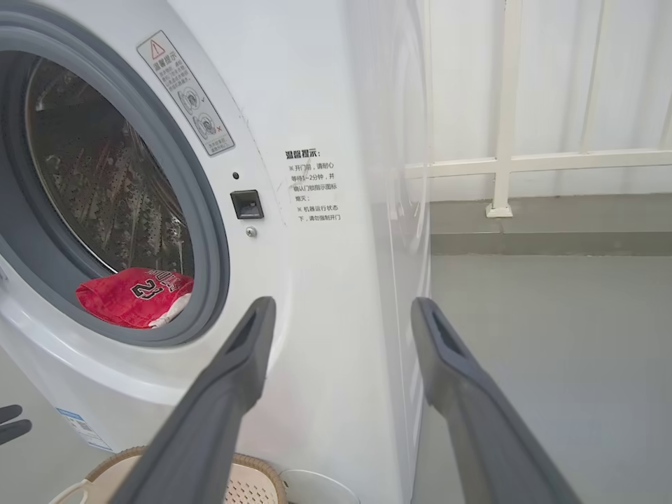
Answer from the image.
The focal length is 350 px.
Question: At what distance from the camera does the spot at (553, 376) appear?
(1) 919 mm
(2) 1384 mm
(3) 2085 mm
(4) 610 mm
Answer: 4

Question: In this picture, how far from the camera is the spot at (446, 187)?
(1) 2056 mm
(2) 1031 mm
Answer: 2

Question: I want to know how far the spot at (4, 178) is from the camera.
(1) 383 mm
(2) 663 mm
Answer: 1

